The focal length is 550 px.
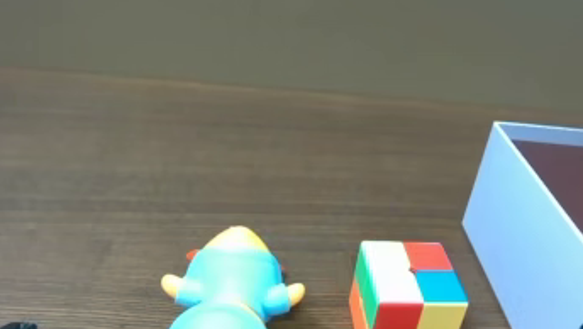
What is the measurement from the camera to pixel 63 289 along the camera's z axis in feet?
1.093

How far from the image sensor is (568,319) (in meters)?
0.273

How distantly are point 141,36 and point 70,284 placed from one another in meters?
0.333

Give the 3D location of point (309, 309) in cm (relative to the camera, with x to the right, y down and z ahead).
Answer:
(1.1, 8.8, 33.7)

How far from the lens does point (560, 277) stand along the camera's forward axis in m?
0.284

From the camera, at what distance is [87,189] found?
16.69 inches

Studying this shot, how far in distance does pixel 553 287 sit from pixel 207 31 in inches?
17.06

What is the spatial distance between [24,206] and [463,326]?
0.311 meters

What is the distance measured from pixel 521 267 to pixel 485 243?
0.178ft

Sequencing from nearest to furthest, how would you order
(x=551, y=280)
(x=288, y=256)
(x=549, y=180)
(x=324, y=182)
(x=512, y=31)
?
(x=551, y=280) → (x=288, y=256) → (x=549, y=180) → (x=324, y=182) → (x=512, y=31)

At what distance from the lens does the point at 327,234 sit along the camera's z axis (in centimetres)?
40.3

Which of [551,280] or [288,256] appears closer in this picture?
[551,280]

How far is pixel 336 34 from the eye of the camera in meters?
0.597

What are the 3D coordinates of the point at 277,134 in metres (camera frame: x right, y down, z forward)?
(-0.013, -0.028, 0.527)

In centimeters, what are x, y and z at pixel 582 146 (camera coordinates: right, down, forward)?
(21.0, -1.3, 38.9)

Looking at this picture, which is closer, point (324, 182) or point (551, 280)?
point (551, 280)

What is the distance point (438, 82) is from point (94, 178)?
391 mm

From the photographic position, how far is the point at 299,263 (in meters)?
0.373

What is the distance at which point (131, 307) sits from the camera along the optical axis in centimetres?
32.5

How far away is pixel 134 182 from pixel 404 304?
9.70 inches

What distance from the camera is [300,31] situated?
59.4cm

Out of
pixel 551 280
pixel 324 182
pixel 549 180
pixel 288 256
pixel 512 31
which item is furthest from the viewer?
pixel 512 31
